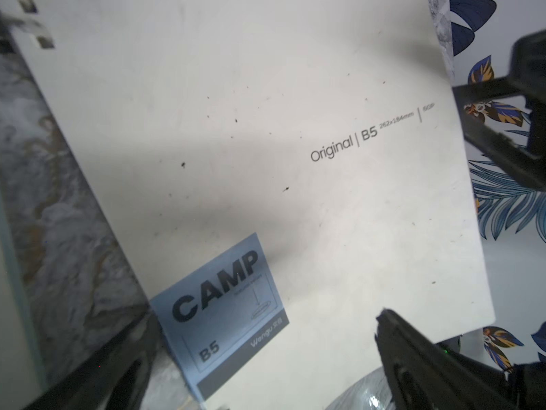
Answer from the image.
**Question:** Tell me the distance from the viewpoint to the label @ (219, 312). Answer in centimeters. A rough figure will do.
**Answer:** 12

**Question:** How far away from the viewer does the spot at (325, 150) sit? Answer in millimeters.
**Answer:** 139

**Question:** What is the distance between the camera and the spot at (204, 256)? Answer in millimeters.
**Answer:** 110

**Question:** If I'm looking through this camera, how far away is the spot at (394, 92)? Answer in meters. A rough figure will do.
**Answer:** 0.14

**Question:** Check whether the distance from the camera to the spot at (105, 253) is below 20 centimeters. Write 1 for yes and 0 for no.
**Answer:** 1

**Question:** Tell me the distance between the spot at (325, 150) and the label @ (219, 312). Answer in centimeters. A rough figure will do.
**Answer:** 10

